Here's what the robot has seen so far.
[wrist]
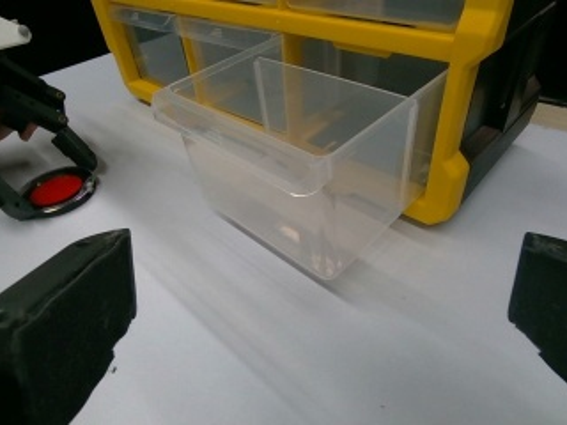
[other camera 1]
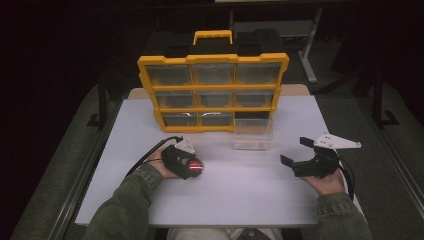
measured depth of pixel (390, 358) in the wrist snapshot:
7.4 in
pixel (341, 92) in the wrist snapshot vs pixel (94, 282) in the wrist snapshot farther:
pixel (341, 92) in the wrist snapshot
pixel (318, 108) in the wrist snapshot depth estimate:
9.1 in
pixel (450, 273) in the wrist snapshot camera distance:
8.9 in
